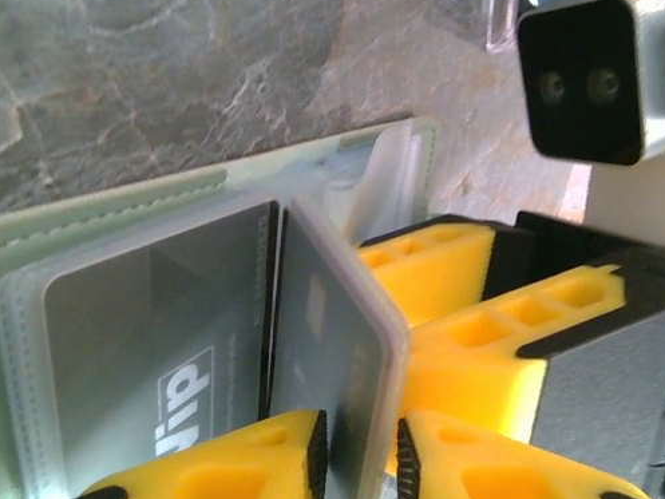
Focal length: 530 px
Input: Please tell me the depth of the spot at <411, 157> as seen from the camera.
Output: about 187 millimeters
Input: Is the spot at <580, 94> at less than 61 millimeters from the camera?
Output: no
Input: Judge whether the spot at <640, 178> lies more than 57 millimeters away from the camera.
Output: yes
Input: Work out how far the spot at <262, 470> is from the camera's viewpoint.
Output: about 71 millimeters
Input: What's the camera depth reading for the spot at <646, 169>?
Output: about 141 millimeters
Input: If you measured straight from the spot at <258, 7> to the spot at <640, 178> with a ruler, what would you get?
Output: about 112 millimeters
